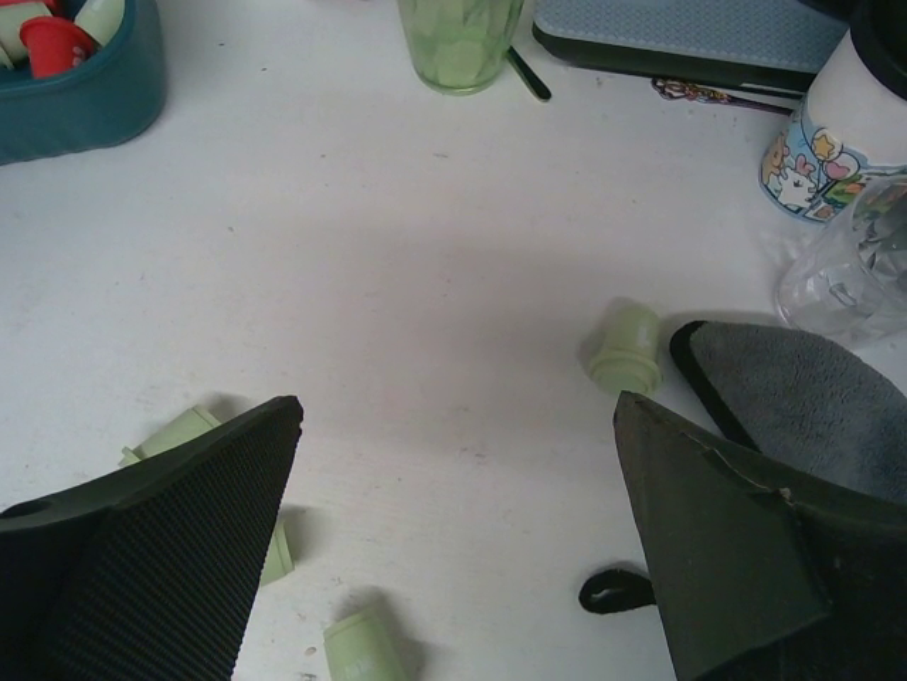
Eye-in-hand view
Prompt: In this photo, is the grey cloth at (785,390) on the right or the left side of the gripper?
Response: Right.

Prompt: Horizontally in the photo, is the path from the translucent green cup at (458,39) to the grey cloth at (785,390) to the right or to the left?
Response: Right.

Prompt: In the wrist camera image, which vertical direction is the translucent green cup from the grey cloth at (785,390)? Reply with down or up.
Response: Up.

